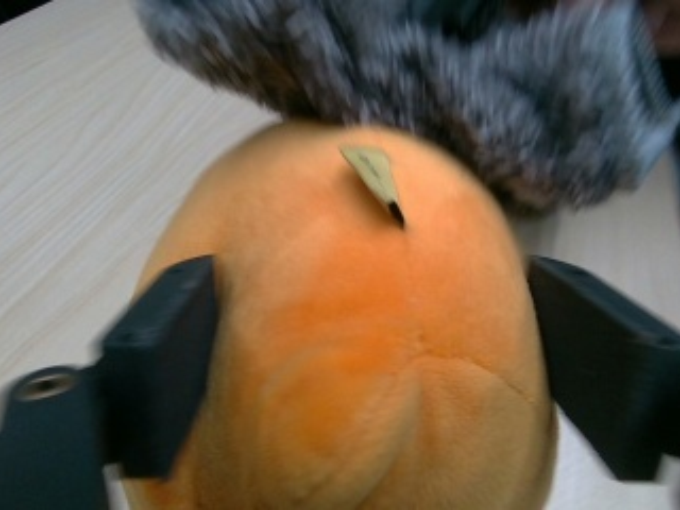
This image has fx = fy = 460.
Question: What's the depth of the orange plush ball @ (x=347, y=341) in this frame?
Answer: 3.0 in

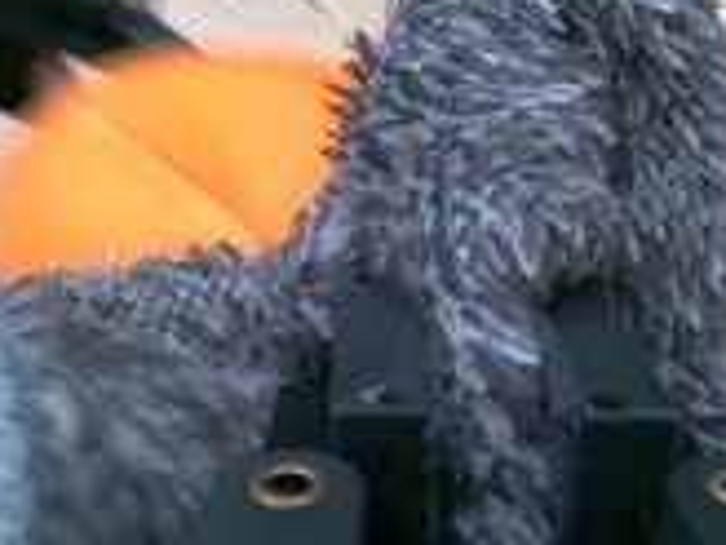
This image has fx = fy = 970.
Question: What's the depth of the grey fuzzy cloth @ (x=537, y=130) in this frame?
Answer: 3.8 in

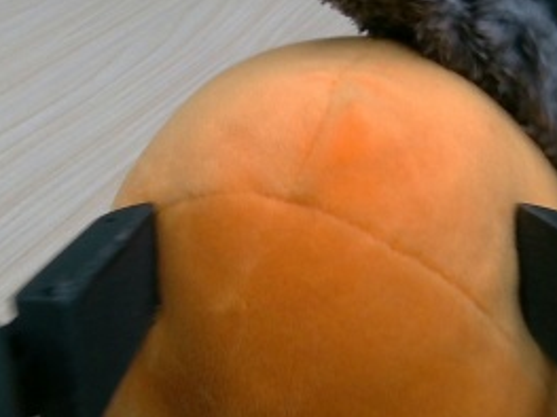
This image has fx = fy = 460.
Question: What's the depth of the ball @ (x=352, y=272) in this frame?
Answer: 3.2 in

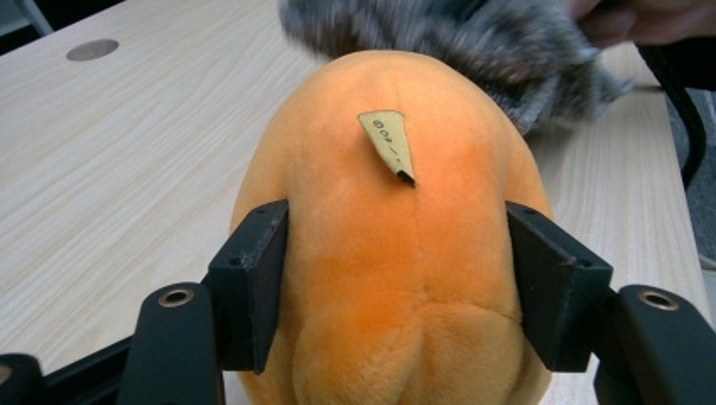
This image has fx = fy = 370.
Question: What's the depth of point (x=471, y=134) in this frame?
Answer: 3.3 in

